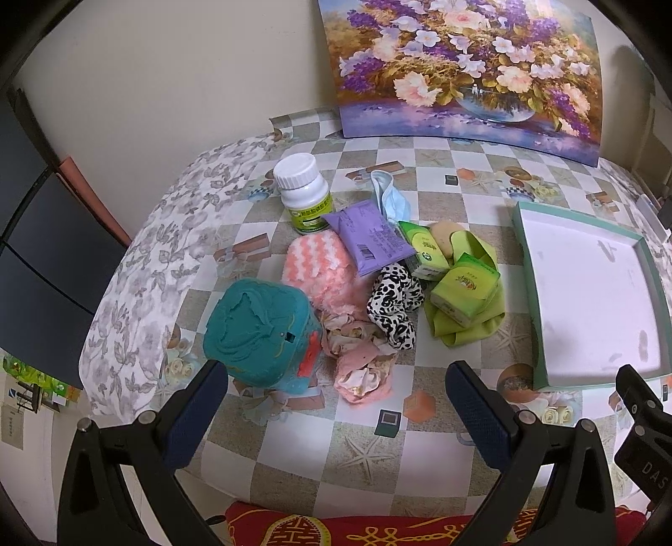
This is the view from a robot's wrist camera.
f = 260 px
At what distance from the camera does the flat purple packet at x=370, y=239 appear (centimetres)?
about 25.0 cm
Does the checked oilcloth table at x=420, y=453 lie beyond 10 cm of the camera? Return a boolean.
true
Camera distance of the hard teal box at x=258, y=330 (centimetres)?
about 18.1 cm
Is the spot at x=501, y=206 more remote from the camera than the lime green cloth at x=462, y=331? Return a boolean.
true
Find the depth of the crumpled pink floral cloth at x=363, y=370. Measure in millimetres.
about 213 mm
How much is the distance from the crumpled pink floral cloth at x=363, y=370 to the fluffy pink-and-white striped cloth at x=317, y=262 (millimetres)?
about 115 mm
